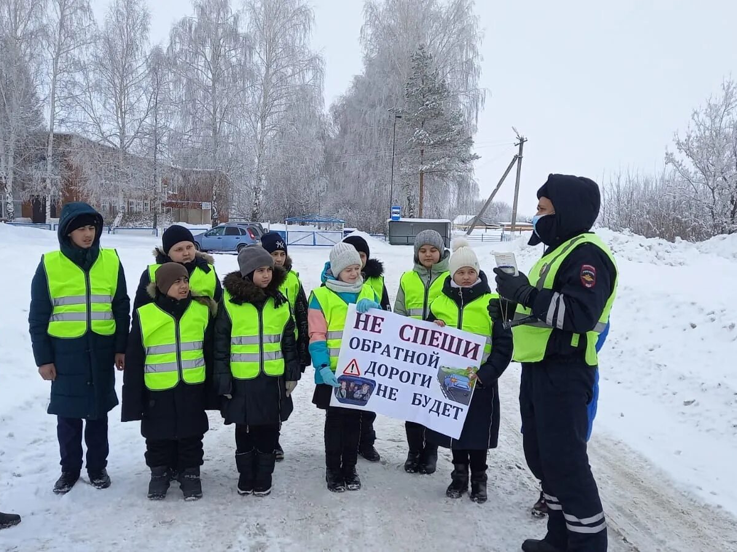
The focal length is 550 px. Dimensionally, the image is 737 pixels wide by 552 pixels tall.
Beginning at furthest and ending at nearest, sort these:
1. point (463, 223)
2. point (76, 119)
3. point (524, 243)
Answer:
point (463, 223) > point (76, 119) > point (524, 243)

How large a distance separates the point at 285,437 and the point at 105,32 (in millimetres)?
28966

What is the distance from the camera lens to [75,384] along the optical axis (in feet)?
12.9

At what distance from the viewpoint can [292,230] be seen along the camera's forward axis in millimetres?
32946

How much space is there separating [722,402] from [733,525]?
8.46 feet

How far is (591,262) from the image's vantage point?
9.96 ft

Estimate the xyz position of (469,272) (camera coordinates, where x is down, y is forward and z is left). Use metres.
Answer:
(-0.03, 4.18, -0.76)

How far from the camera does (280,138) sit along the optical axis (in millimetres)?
32049

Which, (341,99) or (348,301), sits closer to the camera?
(348,301)

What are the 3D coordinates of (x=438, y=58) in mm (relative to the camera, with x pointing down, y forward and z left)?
(-15184, 38328, -4876)

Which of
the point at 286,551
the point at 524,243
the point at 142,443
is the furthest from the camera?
the point at 524,243

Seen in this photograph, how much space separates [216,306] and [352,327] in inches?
42.0

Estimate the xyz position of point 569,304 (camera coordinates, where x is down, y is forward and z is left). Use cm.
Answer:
(15, 296, -107)

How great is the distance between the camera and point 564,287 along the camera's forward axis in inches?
120

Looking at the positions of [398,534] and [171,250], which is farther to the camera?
[171,250]

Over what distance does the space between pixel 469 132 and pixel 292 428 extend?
35.7m

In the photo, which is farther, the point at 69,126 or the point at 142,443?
the point at 69,126

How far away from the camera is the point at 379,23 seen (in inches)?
1568

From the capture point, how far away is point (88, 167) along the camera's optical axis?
89.7 ft

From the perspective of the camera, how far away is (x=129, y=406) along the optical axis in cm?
390

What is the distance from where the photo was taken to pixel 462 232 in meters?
45.8

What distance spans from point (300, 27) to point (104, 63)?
37.2 feet

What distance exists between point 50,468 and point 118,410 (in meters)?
1.54
